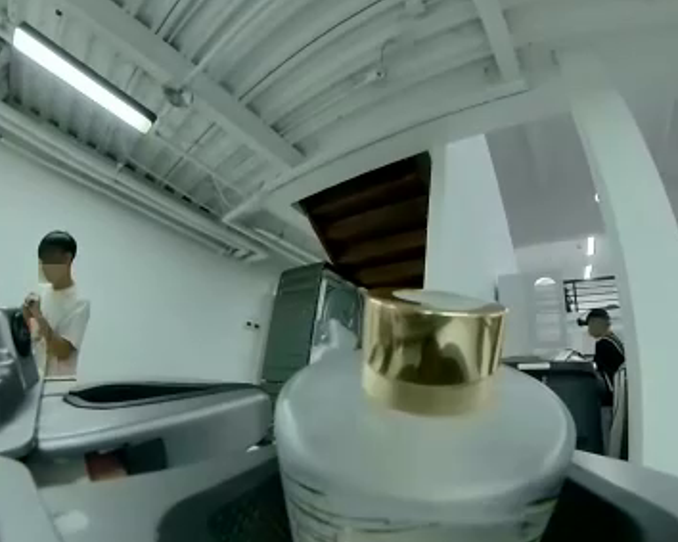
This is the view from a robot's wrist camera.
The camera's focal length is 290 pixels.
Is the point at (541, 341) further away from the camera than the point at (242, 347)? Nope.
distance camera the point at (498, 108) 4.3 feet.
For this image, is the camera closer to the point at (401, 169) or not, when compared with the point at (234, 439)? Nope.
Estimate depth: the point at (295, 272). 7.1 feet.
